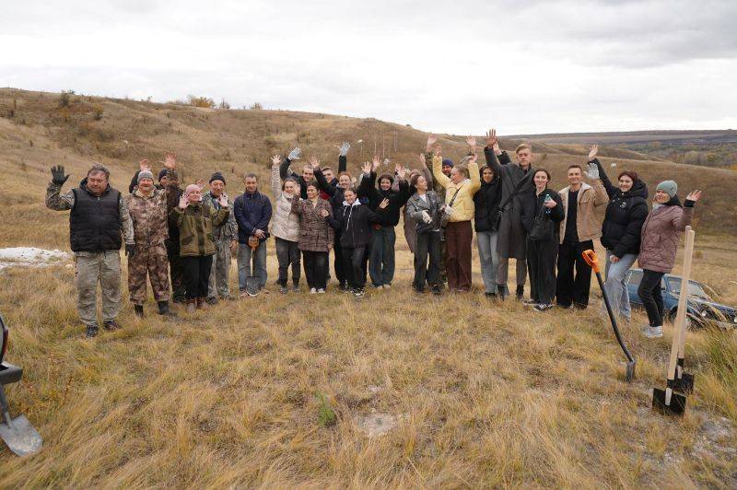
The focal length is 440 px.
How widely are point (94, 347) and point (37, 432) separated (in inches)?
76.5

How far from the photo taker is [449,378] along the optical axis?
14.5ft

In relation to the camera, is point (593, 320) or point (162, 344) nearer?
point (162, 344)

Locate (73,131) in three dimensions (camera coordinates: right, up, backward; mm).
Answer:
(-19825, 7639, -29484)

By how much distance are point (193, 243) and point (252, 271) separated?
1.64 m

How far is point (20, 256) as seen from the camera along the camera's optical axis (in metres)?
10.1

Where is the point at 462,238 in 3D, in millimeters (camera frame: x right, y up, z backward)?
(1631, 119, -7586)

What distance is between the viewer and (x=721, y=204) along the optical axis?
103 ft

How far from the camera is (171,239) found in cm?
676

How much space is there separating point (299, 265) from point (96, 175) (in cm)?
363

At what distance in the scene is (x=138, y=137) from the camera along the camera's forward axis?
30906 mm

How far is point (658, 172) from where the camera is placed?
35406 millimetres

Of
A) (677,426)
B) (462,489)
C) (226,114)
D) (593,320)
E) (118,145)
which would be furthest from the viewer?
(226,114)

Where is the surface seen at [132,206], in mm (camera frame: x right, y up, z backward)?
(-3267, 529, -6070)

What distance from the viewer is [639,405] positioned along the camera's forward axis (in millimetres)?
3879

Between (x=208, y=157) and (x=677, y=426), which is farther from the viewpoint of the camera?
(x=208, y=157)

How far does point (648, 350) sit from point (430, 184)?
13.9 ft

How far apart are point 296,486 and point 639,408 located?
3.01 meters

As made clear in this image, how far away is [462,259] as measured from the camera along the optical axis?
769cm

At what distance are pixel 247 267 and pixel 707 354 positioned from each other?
263 inches

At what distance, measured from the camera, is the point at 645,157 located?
59094 millimetres

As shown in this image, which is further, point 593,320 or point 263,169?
point 263,169

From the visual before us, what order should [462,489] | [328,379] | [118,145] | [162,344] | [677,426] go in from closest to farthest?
[462,489] → [677,426] → [328,379] → [162,344] → [118,145]
